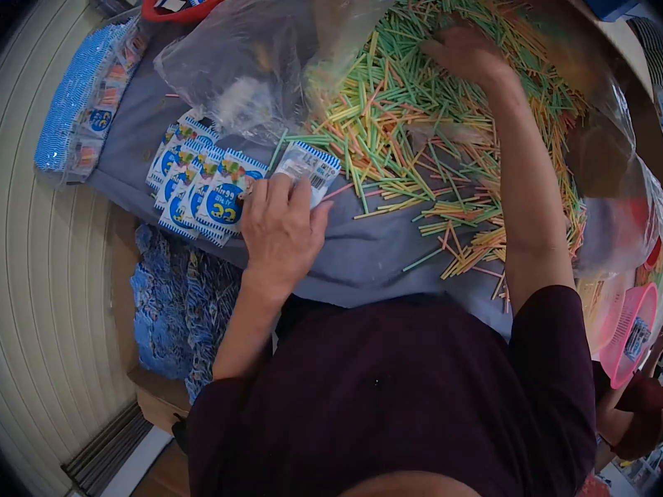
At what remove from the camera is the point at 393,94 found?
0.27 metres

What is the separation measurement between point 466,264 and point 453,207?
86 mm

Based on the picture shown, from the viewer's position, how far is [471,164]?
319mm

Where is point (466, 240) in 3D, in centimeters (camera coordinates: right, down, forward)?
(19.8, -1.2, 33.7)

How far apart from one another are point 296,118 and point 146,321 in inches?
28.79

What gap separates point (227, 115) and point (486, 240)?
402mm

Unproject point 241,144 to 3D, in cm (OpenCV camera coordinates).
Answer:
(-12.7, -14.7, 32.4)

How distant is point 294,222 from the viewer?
9.74 inches

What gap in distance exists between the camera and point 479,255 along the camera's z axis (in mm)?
333

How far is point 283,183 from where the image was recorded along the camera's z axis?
277 millimetres

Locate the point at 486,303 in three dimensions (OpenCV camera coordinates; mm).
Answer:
(240, 85, 339)

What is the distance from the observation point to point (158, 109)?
0.32 meters

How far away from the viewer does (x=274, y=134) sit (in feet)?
1.04

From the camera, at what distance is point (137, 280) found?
60.4 cm

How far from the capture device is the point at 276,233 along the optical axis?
25.3cm

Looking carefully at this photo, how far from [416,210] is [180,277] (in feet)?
2.08

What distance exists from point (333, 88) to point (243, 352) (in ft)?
1.11

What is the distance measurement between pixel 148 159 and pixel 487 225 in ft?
1.83
